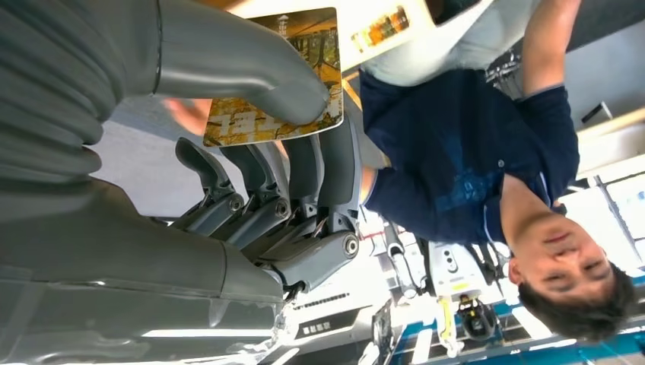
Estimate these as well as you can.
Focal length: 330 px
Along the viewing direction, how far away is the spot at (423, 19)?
~309 millimetres

